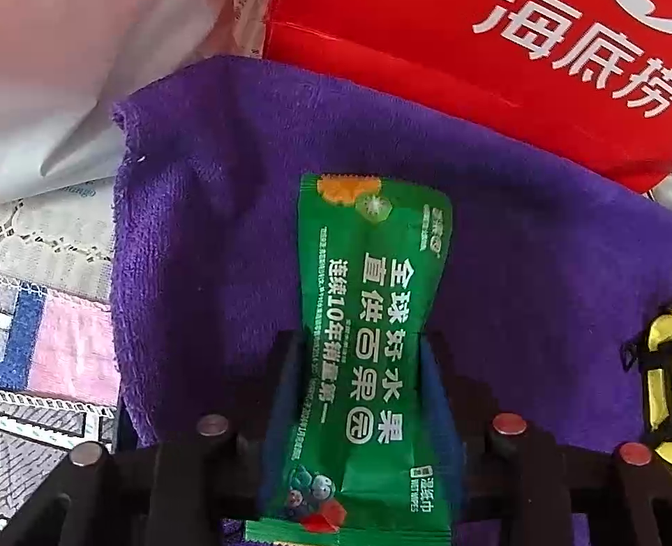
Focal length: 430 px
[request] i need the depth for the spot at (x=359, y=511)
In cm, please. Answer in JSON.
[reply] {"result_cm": 10.5}
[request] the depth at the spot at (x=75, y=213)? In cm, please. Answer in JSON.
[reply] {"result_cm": 14.1}
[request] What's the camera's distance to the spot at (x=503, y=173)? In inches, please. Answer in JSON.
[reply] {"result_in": 6.7}
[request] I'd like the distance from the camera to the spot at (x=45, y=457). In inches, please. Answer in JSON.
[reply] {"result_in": 4.5}
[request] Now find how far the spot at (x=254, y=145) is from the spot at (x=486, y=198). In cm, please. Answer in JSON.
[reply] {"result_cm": 10.1}
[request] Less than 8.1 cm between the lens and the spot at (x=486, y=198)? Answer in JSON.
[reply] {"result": false}
